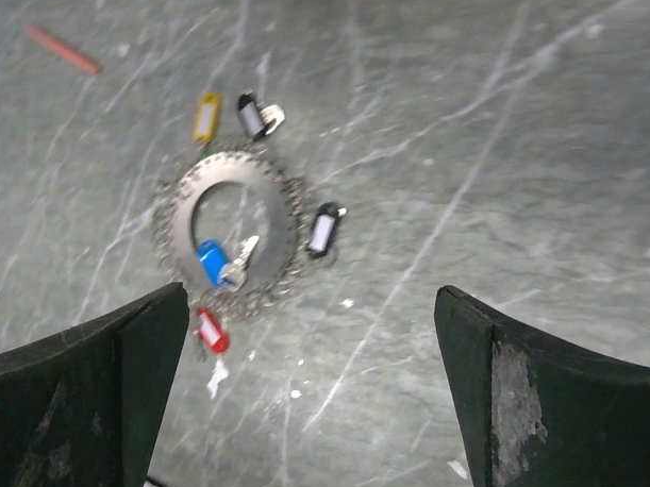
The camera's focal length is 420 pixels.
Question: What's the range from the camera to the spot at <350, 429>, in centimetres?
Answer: 34.8 centimeters

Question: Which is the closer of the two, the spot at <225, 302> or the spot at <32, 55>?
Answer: the spot at <225, 302>

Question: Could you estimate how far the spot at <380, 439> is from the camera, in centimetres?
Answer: 33.8 centimeters

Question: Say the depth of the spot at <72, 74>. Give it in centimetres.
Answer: 47.6 centimeters

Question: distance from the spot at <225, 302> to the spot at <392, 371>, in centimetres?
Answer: 16.6 centimeters

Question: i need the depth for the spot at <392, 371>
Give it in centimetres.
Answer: 33.6 centimeters

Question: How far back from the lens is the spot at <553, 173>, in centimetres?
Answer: 29.5 centimeters

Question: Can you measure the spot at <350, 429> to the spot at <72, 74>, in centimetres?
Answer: 48.4 centimeters

